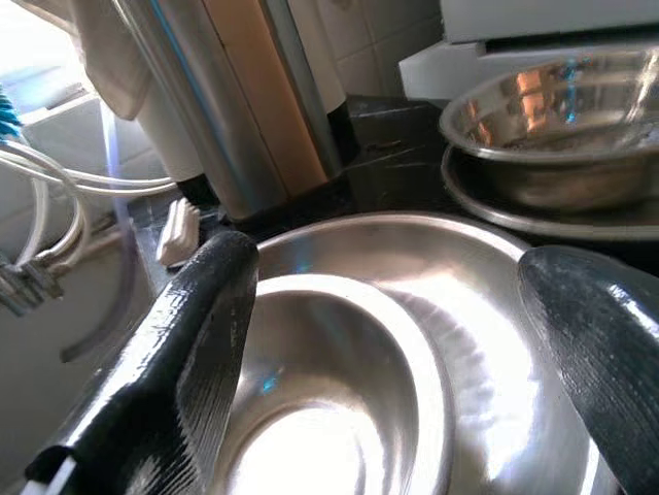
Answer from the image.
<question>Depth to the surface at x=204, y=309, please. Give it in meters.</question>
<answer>approx. 0.067m</answer>
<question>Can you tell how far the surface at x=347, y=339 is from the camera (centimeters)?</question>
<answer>approx. 16.1cm</answer>
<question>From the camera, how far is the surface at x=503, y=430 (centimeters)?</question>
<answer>approx. 12.9cm</answer>
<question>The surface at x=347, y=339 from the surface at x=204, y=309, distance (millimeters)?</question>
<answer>approx. 102mm</answer>
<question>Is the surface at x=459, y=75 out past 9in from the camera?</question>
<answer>yes</answer>
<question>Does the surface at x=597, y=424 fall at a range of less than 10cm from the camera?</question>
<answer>yes</answer>
